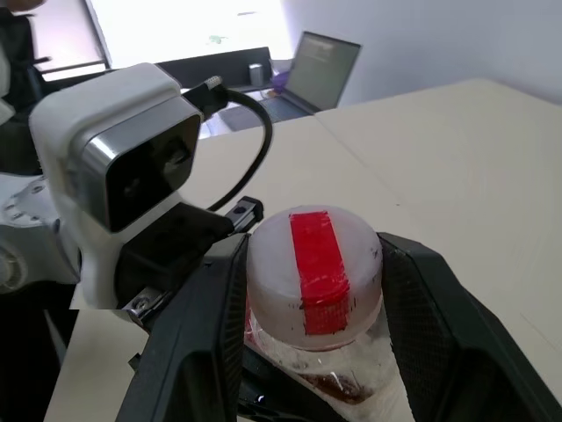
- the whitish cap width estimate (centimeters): 3.3
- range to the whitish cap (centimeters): 8.3
